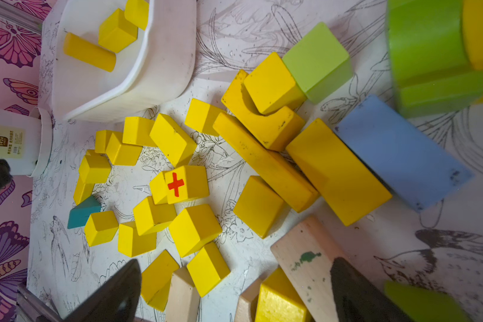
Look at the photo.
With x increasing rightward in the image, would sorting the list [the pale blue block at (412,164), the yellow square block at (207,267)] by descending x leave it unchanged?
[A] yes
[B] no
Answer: [A]
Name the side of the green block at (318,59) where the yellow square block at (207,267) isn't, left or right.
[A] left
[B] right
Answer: [B]
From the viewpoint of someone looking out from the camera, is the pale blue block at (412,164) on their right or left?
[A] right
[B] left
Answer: [A]
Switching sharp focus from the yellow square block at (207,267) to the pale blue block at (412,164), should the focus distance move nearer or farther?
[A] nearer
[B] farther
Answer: [A]
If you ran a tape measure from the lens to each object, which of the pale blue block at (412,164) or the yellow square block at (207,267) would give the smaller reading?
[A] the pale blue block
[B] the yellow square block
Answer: [A]
